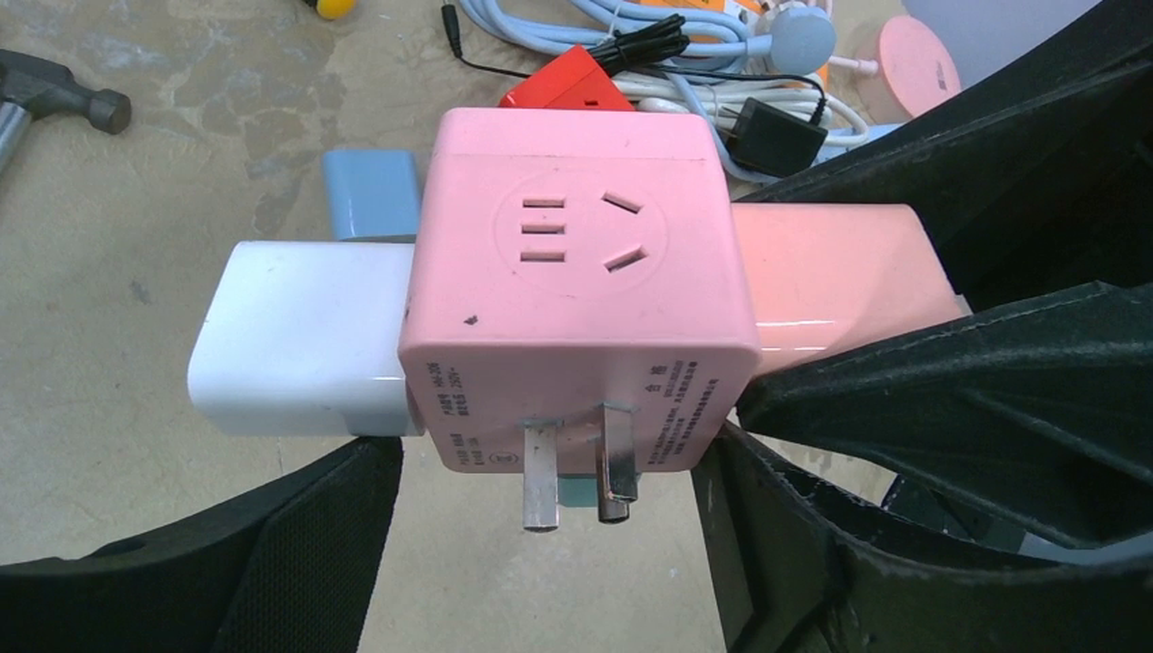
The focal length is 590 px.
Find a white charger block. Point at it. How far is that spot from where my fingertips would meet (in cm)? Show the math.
Where the fingertips would meet: at (554, 428), depth: about 14.8 cm
White charger block: at (294, 366), depth: about 10.1 cm
Forward = object depth - fingertip depth = 10.1 - 14.8 = -4.7 cm
Right of the fingertips: about -4.3 cm
Down from the fingertips: about -1.8 cm
Distance = sqrt(forward^2 + right^2 + down^2) = sqrt((-4.7)^2 + (-4.3)^2 + (-1.8)^2) = 6.6 cm
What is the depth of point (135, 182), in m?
0.246
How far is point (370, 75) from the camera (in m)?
0.301
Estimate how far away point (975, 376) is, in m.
0.093
